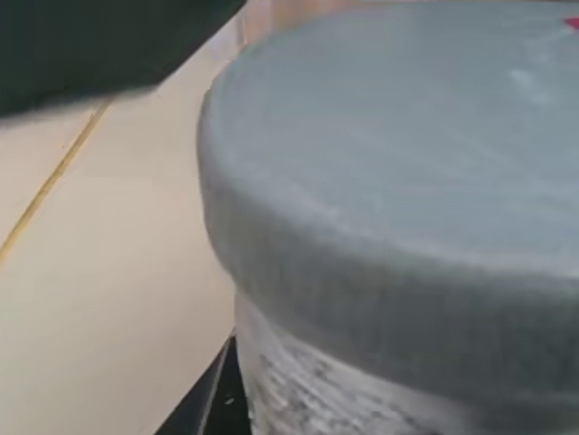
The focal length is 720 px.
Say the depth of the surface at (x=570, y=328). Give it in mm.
About 45 mm from the camera.
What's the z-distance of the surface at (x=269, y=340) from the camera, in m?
0.055 m from the camera.
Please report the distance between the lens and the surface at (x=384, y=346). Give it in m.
0.048 m, roughly.
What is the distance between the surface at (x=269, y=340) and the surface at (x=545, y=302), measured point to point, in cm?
My estimate is 2.1 cm.
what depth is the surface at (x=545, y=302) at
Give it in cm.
It's 4.5 cm away.
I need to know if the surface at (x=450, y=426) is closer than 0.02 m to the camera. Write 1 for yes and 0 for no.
0
